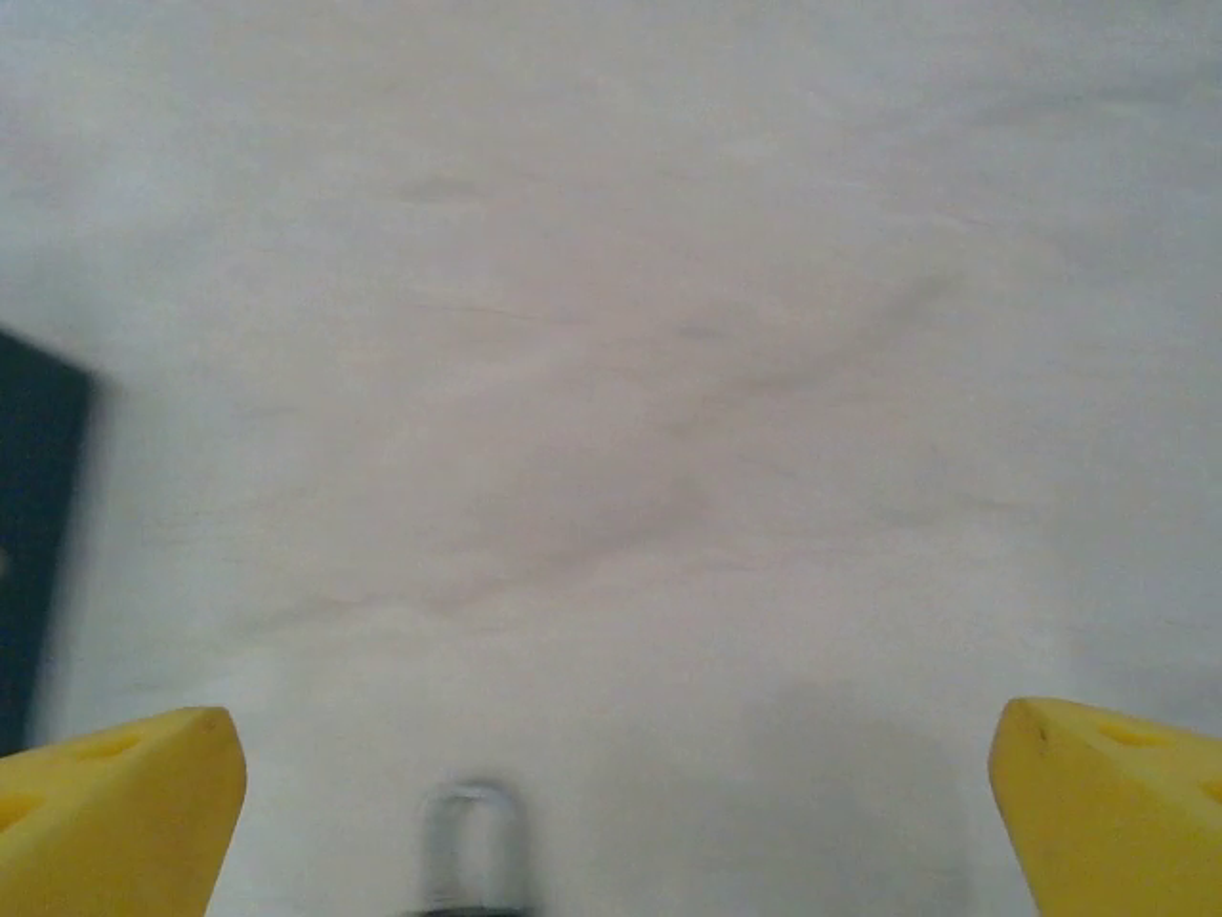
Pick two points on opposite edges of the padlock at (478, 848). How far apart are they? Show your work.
Actual span ≈ 2.8 cm
Edge pixels: (424, 848), (526, 848)
Span in pixels = 526 − 424 = 102 px
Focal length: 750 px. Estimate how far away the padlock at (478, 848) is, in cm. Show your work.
Distance = focal length × actual span ÷ span in pixels = 750 × 2.8 ÷ 102 = 20.6 cm
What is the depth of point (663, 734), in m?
0.20
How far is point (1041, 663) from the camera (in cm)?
18.1
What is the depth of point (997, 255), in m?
0.22
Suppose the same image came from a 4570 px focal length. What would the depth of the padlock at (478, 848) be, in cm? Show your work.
Distance = focal length × actual span ÷ span in pixels = 4570 × 2.8 ÷ 102 = 125.5 cm
